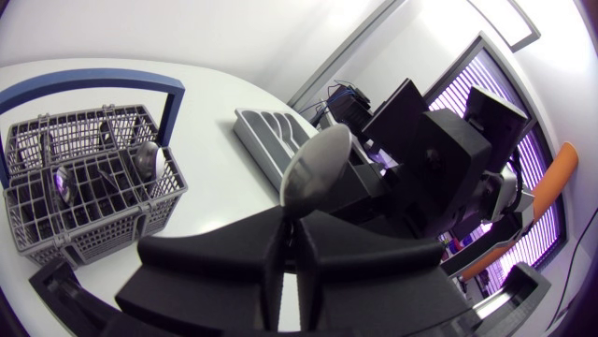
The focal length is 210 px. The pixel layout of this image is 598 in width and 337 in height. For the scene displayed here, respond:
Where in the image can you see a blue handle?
(89, 85)

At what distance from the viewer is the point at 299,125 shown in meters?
0.754

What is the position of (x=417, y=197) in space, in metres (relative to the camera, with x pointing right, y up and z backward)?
(0.076, -0.027, -0.109)

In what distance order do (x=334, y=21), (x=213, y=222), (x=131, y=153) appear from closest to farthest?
(x=131, y=153)
(x=213, y=222)
(x=334, y=21)

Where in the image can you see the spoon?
(315, 173)

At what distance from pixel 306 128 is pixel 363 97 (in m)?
0.663

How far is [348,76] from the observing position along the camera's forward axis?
1901 mm

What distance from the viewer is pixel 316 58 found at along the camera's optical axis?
1226 mm

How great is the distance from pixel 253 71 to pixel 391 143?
979 millimetres

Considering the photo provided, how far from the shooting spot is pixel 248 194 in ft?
1.454

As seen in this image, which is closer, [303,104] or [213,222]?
[213,222]

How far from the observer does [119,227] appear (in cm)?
15.9

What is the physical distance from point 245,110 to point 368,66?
1890mm

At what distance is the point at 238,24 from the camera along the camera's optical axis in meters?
0.660

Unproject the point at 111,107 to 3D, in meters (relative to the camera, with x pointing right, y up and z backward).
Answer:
(-0.229, 0.058, -0.195)

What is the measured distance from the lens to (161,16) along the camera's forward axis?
16.76 inches

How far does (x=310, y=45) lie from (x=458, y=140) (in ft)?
3.776

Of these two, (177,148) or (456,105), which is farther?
(456,105)

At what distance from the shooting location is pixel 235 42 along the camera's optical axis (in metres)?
0.728
